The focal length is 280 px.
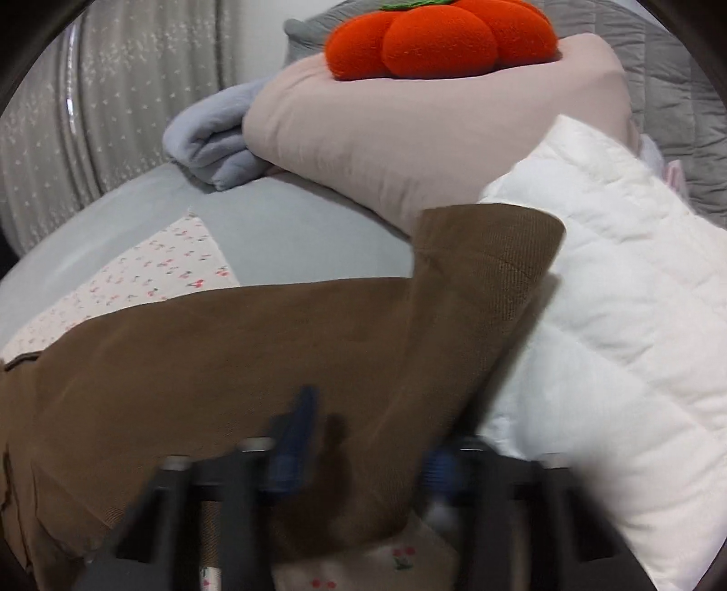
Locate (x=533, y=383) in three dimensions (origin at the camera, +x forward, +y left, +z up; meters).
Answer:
(0.079, -0.056, -0.022)

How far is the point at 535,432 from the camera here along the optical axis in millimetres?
72

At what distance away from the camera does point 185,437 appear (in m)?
0.10

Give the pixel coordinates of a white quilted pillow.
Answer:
(613,296)

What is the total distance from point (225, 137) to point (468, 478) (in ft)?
2.00

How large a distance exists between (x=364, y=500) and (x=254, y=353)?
98mm

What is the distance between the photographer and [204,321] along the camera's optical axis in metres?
0.16

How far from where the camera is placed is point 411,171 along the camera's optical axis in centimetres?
22.0

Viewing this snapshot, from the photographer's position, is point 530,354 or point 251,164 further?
point 251,164

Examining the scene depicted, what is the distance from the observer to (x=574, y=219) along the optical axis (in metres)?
0.09

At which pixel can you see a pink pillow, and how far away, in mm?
(386, 150), 233 mm

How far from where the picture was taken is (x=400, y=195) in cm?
24.2

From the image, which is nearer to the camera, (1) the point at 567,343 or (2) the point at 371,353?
(1) the point at 567,343

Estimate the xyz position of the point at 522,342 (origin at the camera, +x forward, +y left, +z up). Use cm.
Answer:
(8.7, -5.6, -0.9)

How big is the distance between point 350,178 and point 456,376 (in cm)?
27.4

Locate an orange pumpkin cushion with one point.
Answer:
(435,36)

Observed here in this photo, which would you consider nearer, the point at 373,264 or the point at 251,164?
the point at 373,264

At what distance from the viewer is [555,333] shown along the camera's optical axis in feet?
0.26

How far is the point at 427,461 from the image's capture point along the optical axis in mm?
81

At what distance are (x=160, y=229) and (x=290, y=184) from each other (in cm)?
22.9
